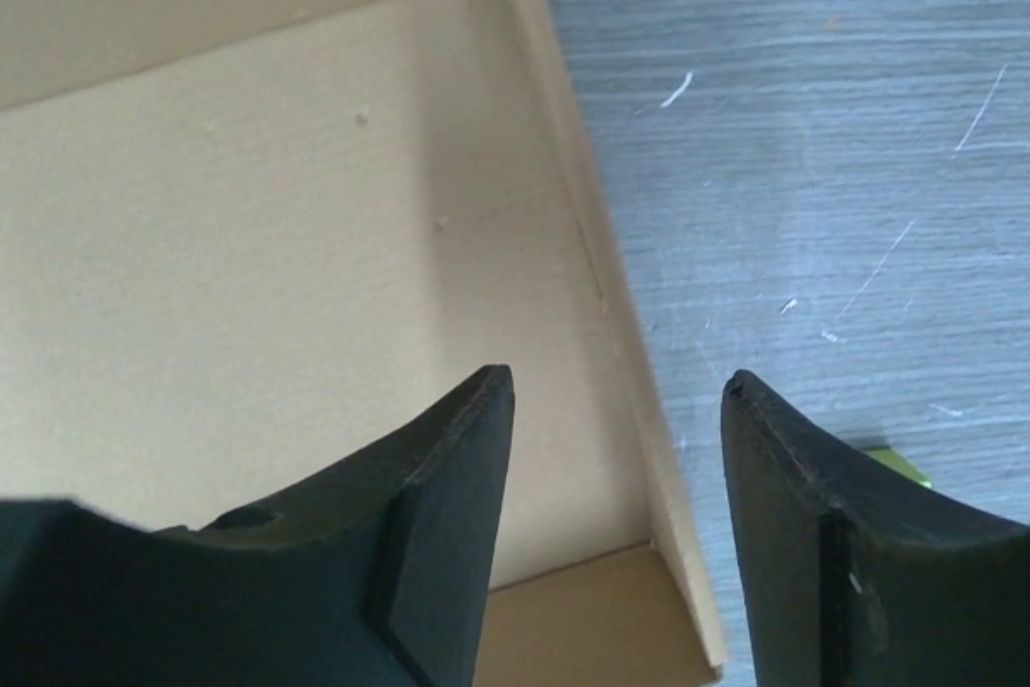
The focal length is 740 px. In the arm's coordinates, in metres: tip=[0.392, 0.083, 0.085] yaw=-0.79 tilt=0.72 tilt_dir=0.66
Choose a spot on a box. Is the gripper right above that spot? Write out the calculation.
Box: at (262, 220)
Going straight down, the gripper lands at: (590, 318)
Gap right in the image ≈ -0.091 m
Gap up in the image ≈ 0.031 m
Image right, in the arm's axes = (cos(yaw), sin(yaw)) = (cos(-0.79), sin(-0.79)) = (0.704, -0.710)
Image up, in the arm's axes = (-sin(yaw), cos(yaw)) = (0.710, 0.704)
Move = gap right × image right + gap up × image up = -0.091 × (0.704, -0.710) + 0.031 × (0.710, 0.704) = (-0.042, 0.086) m
Goal = tip + move = (0.392, 0.083) + (-0.042, 0.086) = (0.350, 0.169) m
Distance to move = √((-0.042)² + 0.086²) = 0.096 m
Lined up (within 0.02 m)? 0.096 ≥ 0.02, so no
